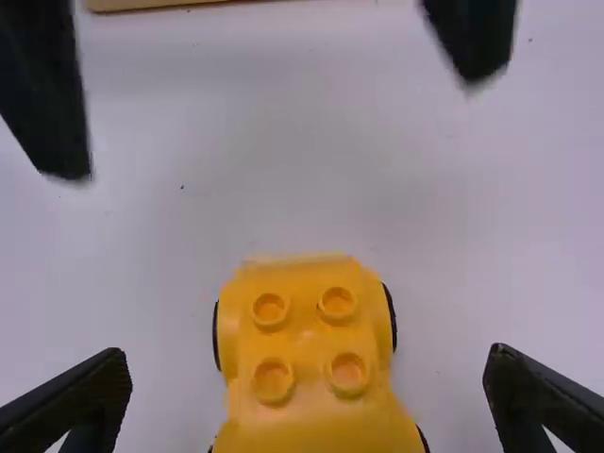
Question: Straight-line distance, gripper fingertips to the yellow block located at (x=305, y=335) (centimetres)? Roughly is fine. Use a full sentence.
Answer: The distance from the fingertips to the yellow block located at (x=305, y=335) is 1 cm.

